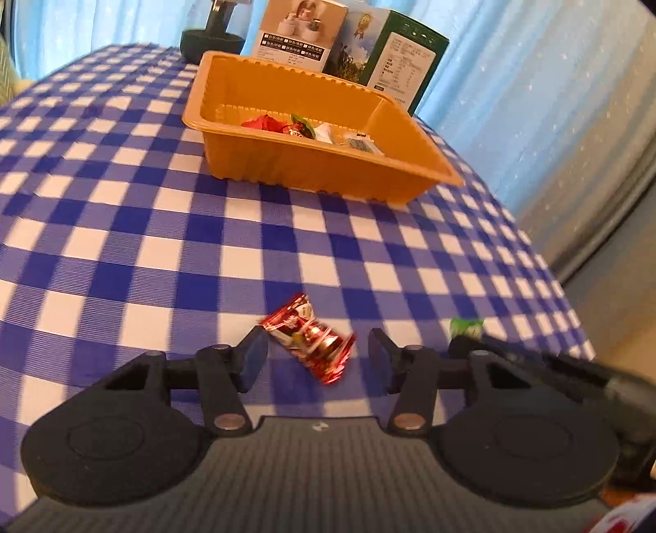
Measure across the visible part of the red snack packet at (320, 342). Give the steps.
Physical size: about 5.0 cm
Edges: (282, 306), (345, 366)
Size in the image = sqrt((345 - 282)^2 + (366 - 306)^2) = 87 px
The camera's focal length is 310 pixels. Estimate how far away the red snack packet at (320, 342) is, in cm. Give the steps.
Depth = focal length * physical size / size in the image = 310 * 5.0 / 87 = 17.8 cm
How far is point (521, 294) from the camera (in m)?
0.313
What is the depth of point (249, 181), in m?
0.263
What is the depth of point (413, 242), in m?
0.295
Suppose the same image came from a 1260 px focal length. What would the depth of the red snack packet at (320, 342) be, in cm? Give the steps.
Depth = focal length * physical size / size in the image = 1260 * 5.0 / 87 = 72.4 cm
